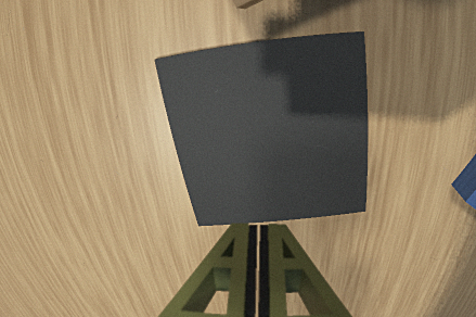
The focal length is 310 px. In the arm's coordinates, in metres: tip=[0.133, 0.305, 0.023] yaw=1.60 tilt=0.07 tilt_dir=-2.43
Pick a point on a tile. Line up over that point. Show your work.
Tile: at (270, 127)
Spot straight below the gripper: (266, 146)
Error right in the picture ≈ 0.002 m
Error up in the picture ≈ 0.010 m
Picture right, in the arm's axes = (cos(yaw), sin(yaw)) = (cos(1.60), sin(1.60)) = (-0.029, 1.000)
Picture up, in the arm's axes = (-sin(yaw), cos(yaw)) = (-1.000, -0.029)
Move = error right × picture right + error up × picture up = 0.002 × (-0.029, 1.000) + 0.010 × (-1.000, -0.029) = (-0.010, 0.002) m
Goal = tip + move = (0.133, 0.305) + (-0.010, 0.002) = (0.123, 0.307) m
Length of the move = √((-0.010)² + 0.002²) = 0.010 m
Lined up already (within 0.02 m)? 0.010 < 0.02, so yes
